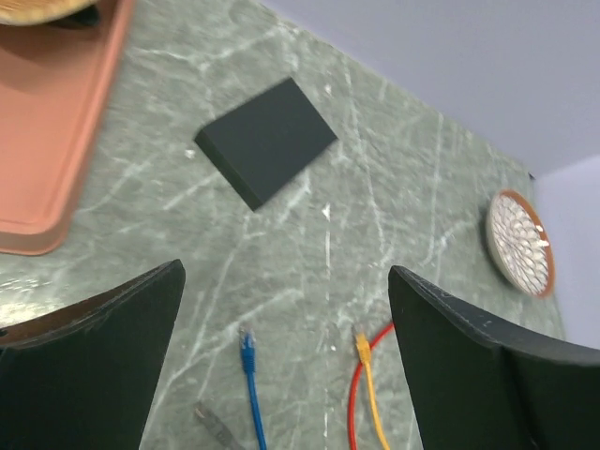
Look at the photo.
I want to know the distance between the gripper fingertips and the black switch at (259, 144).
Looks like 0.274 meters.
